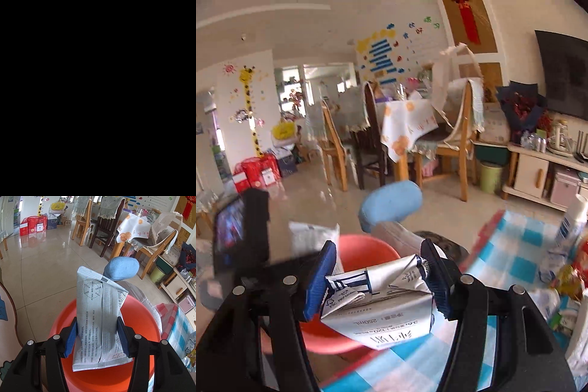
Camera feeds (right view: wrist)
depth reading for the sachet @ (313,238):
269 mm
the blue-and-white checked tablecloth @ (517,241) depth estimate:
338 mm
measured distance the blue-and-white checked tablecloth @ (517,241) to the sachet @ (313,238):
415 mm
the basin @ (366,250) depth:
336 mm
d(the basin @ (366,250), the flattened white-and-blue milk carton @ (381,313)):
254 mm
